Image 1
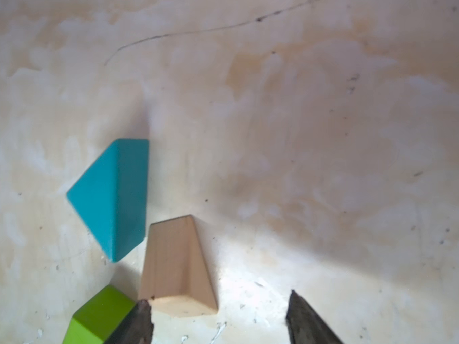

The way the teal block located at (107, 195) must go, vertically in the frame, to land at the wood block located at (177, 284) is down.
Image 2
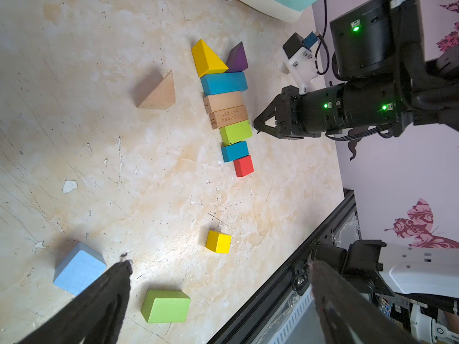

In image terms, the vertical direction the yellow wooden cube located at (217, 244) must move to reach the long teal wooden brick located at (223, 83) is up.
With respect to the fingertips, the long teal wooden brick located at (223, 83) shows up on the right side of the frame.
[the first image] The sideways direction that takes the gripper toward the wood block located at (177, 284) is left.
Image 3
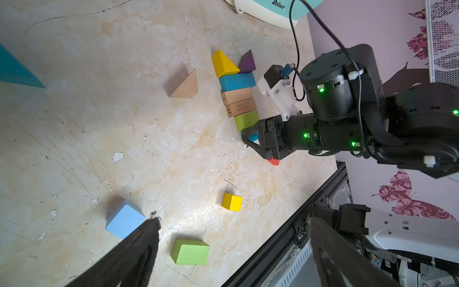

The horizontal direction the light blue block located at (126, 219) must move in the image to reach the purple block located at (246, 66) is right.
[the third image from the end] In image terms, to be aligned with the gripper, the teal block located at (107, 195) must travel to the right.
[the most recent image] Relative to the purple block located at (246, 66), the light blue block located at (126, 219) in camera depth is closer.
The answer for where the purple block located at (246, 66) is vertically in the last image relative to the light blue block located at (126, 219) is up.
